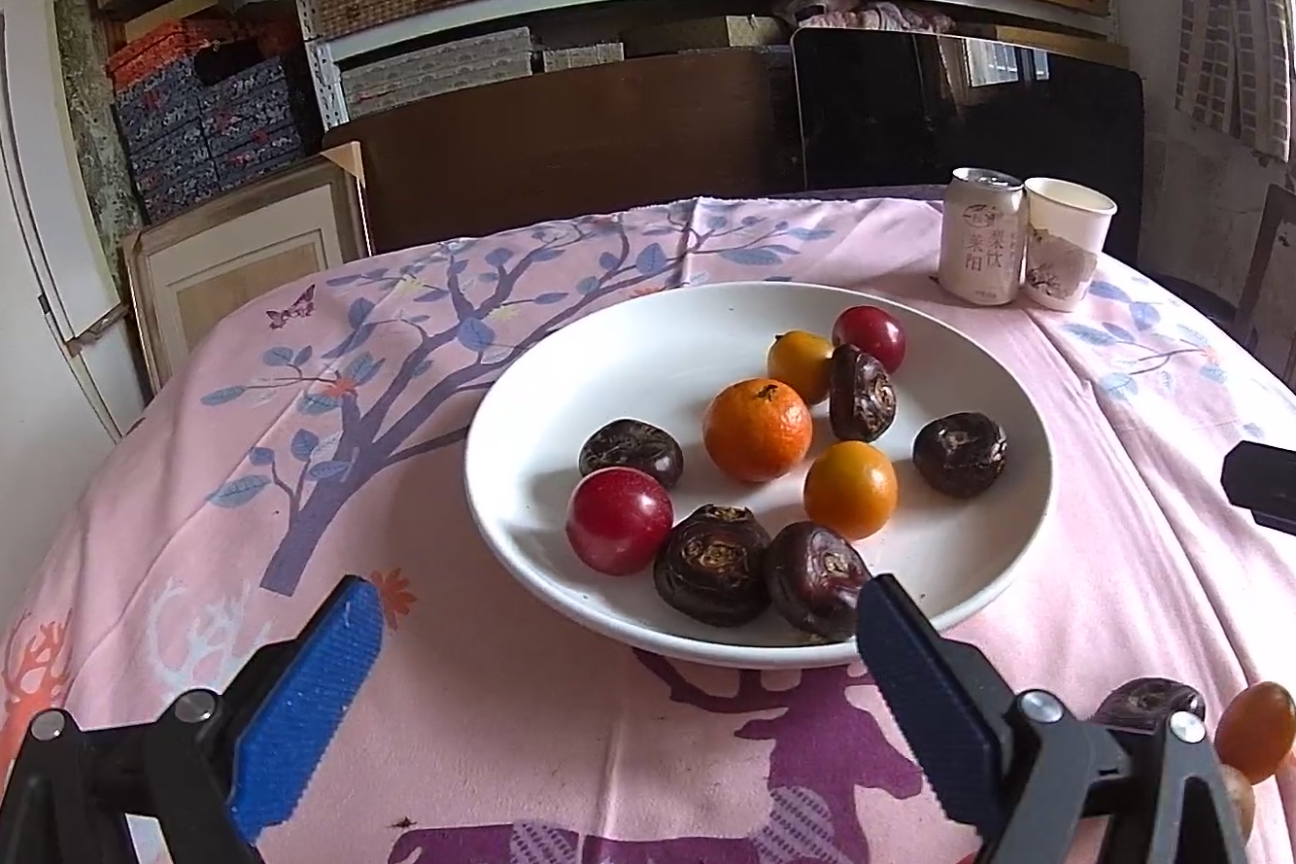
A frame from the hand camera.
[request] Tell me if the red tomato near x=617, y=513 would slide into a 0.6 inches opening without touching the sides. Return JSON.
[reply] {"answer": false}
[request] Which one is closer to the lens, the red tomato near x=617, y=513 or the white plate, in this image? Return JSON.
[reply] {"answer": "red tomato"}
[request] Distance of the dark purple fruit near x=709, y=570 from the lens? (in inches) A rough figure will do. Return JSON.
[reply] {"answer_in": 7}
